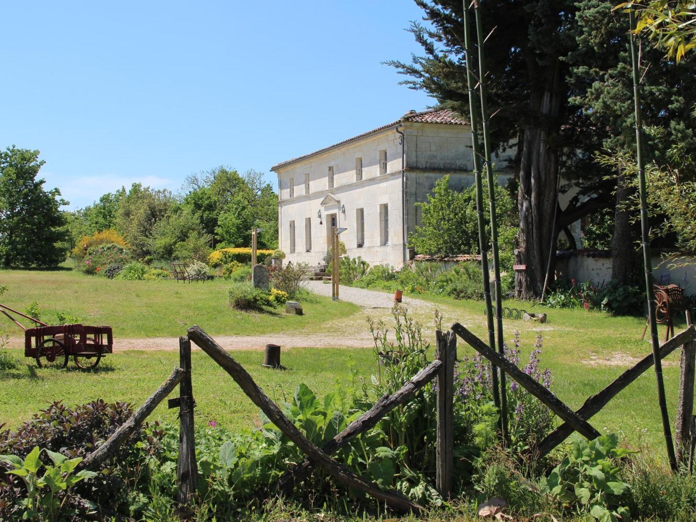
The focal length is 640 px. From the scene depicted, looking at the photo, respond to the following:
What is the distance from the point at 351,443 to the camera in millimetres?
4309

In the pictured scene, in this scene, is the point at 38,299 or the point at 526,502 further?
the point at 38,299

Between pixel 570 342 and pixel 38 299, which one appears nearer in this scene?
pixel 570 342

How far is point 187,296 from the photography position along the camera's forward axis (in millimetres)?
20779

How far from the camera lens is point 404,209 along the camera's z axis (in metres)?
31.6

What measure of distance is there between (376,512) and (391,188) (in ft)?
95.9

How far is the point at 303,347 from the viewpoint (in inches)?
528

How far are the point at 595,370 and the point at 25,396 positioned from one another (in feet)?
27.6

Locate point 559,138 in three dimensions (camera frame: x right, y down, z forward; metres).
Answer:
(6.31, -3.66, 19.09)

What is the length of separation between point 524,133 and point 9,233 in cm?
3437

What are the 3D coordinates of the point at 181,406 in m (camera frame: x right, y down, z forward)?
(-0.99, 0.86, 3.83)

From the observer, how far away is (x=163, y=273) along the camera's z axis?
1288 inches

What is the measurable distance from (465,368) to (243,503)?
6.63 feet

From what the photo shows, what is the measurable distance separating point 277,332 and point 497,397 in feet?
38.6

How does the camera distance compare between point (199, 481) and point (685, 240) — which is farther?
point (685, 240)

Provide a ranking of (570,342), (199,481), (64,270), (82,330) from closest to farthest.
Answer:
(199,481), (82,330), (570,342), (64,270)

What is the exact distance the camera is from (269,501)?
3903 mm

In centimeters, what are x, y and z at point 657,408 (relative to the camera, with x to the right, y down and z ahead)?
(377, 180, 778)

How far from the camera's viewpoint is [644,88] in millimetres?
14738

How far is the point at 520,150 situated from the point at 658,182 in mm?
10652

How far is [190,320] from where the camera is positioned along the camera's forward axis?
54.4 feet

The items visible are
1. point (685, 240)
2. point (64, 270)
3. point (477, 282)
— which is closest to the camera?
point (685, 240)

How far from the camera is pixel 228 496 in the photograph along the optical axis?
3934mm
